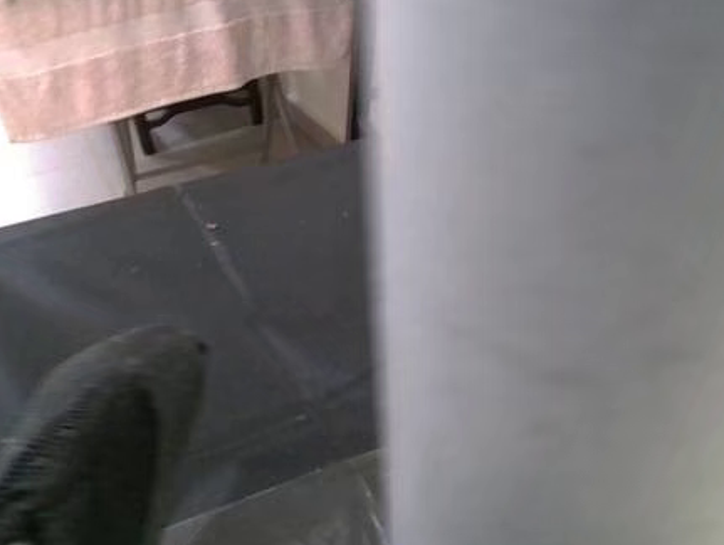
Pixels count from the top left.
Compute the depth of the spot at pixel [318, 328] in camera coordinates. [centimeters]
26.3
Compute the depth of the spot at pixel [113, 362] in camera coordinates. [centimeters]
8.3
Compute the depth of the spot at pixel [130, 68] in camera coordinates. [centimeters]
95.9
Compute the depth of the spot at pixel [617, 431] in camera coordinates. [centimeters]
6.5
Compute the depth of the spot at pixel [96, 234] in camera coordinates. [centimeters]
32.6
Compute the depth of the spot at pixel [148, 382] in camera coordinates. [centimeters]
8.2
